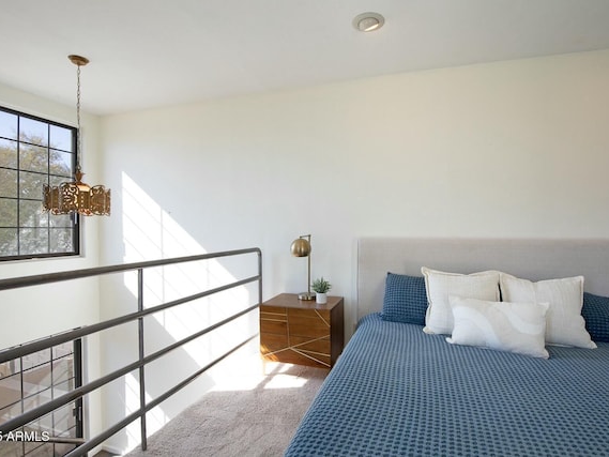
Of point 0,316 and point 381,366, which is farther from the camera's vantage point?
point 0,316

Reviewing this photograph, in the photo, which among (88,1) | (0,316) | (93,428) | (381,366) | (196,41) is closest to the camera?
(381,366)

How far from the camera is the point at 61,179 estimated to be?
3.39m

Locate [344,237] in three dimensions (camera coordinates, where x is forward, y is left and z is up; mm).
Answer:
(2770, -341, -74)

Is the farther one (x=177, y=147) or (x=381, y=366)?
(x=177, y=147)

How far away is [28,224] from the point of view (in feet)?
10.1

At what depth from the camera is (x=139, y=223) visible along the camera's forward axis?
3.46 m

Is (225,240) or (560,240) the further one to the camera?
(225,240)

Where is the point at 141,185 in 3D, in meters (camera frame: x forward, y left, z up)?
(3.47, 1.69, 0.45)

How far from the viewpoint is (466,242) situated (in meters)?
2.41

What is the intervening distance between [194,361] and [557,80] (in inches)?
151

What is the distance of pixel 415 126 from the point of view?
8.47 ft

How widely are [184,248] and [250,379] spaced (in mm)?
1487

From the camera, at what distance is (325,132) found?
2820 mm

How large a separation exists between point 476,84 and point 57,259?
402cm

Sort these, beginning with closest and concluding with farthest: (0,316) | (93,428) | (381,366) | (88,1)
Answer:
(381,366)
(88,1)
(0,316)
(93,428)

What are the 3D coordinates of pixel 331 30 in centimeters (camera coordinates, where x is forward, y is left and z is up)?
(203, -17, 123)

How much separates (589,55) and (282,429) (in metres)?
3.15

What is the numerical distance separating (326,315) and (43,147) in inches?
124

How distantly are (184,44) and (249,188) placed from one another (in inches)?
49.2

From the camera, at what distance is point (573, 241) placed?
2.19 meters

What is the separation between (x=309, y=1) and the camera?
1.77 meters

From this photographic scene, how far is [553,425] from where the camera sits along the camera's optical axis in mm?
1050
